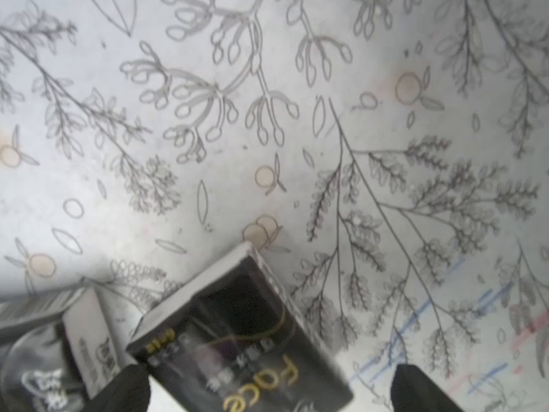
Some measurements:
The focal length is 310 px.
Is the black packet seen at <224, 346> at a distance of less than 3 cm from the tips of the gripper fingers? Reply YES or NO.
YES.
